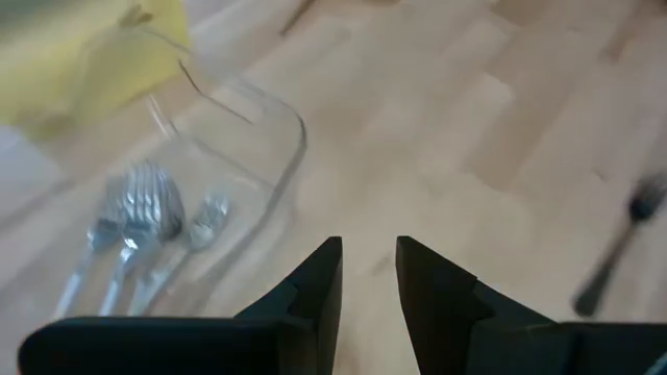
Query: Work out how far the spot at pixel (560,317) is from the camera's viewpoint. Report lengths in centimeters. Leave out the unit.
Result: 26.1
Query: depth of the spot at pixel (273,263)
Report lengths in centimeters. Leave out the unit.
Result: 26.7
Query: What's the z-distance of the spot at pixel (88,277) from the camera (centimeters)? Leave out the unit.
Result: 25.3
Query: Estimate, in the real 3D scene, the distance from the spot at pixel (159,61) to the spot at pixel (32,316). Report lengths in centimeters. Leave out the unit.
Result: 23.7
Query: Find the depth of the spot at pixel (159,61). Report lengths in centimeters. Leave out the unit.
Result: 32.7
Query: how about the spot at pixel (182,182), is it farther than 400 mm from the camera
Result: No
